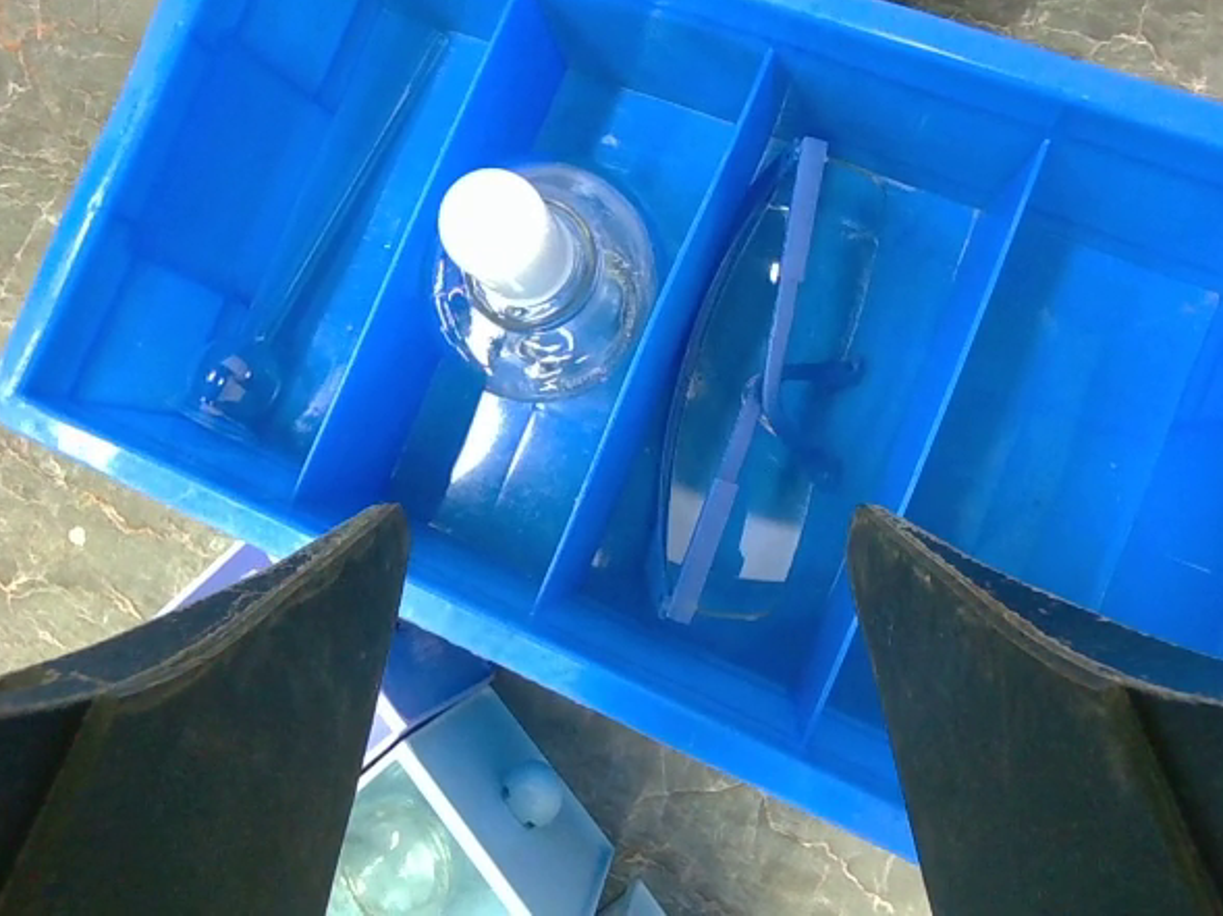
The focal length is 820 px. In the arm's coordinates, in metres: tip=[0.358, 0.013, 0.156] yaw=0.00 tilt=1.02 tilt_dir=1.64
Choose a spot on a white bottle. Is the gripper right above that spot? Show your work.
White bottle: at (545, 273)
Where the gripper would land: (672, 535)
Offset right in the picture ≈ -0.028 m
Offset up in the picture ≈ 0.068 m
Picture right, in the arm's axes = (cos(yaw), sin(yaw)) = (cos(0.00), sin(0.00)) = (1.000, 0.000)
Picture up, in the arm's axes = (-sin(yaw), cos(yaw)) = (0.000, 1.000)
Move = offset right · picture right + offset up · picture up = -0.028 · (1.000, 0.000) + 0.068 · (0.000, 1.000) = (-0.028, 0.068) m
Target = tip + move = (0.358, 0.013) + (-0.028, 0.068) = (0.330, 0.081) m
Distance to move = √((-0.028)² + 0.068²) = 0.074 m
Lined up (within 0.02 m)? 0.074 ≥ 0.02, so no
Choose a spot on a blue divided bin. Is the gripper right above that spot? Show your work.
Blue divided bin: at (1076, 401)
Where the gripper would land: (672, 535)
Offset right in the picture ≈ 0.136 m
Offset up in the picture ≈ 0.043 m
Picture right, in the arm's axes = (cos(yaw), sin(yaw)) = (cos(0.00), sin(0.00)) = (1.000, 0.000)
Picture up, in the arm's axes = (-sin(yaw), cos(yaw)) = (0.000, 1.000)
Move = offset right · picture right + offset up · picture up = 0.136 · (1.000, 0.000) + 0.043 · (0.000, 1.000) = (0.136, 0.043) m
Target = tip + move = (0.358, 0.013) + (0.136, 0.043) = (0.494, 0.056) m
Distance to move = √(0.136² + 0.043²) = 0.143 m
Lined up (within 0.02 m)? 0.143 ≥ 0.02, so no
